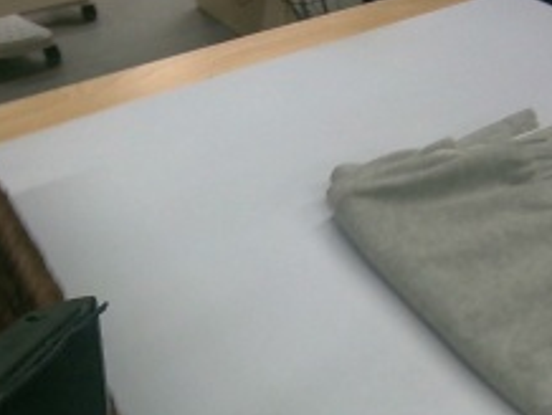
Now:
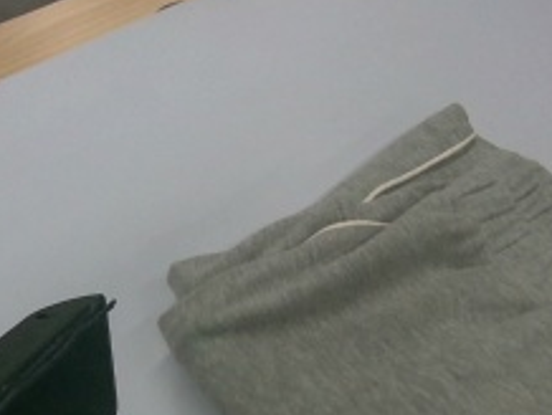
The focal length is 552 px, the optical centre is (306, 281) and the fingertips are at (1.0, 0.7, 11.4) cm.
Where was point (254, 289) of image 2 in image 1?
[388, 174]
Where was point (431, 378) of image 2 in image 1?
[491, 232]
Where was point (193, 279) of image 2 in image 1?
[350, 171]
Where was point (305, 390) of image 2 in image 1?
[412, 231]
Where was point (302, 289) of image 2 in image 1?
[417, 176]
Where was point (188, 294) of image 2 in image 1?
[347, 177]
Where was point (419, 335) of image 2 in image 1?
[486, 214]
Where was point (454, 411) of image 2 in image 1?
[503, 252]
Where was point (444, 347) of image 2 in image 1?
[501, 220]
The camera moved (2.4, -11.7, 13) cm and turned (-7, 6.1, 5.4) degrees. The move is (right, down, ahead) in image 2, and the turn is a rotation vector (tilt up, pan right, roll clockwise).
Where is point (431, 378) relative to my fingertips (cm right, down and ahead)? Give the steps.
In image 1: (491, 232)
Lens distortion: small
With the camera's turn undone = (491, 232) rotated by (7, -6.1, -5.4) degrees = (422, 151)
Parallax in y = 151 − 378 = -227 px
Pixels from centre = 151 − 281 = -130 px
Depth = (focal length × move down − pixels from centre × move ahead) / parallax = (552 × (-11.7) − (-130) × 13) / (-227) = (-6458.4 − (-1690)) / (-227) = -4768.4 / (-227) = 21.0 cm
Right of the camera = (x − centre x) × depth / focal length = (431 − 306) × 21.0 / 552 = 4.8 cm
Down from the camera = (y − centre y) × depth / focal length = (378 − 281) × 21.0 / 552 = 3.7 cm
From the fingertips = (right, down, depth) − fingertips = (4.8, 3.7, 21.0) − (1.0, 0.7, 11.4) = (3.8, 3.0, 9.6) cm
Between the fingers? no
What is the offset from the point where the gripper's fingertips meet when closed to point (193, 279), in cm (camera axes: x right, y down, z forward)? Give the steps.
In image 1: (350, 171)
Lens distortion: small
With the camera's turn undone = (350, 171) rotated by (7, -6.1, -5.4) degrees = (278, 98)
Parallax in y = 98 − 279 = -181 px
Pixels from centre = 98 − 281 = -183 px
Depth = (focal length × move down − pixels from centre × move ahead) / parallax = (552 × (-11.7) − (-183) × 13) / (-181) = (-6458.4 − (-2379)) / (-181) = -4079.4 / (-181) = 22.5 cm
Right of the camera = (x − centre x) × depth / focal length = (193 − 306) × 22.5 / 552 = -4.6 cm
Down from the camera = (y − centre y) × depth / focal length = (279 − 281) × 22.5 / 552 = -0.1 cm
From the fingertips = (right, down, depth) − fingertips = (-4.6, -0.1, 22.5) − (1.0, 0.7, 11.4) = (-5.6, -0.8, 11.1) cm
Between the fingers? no
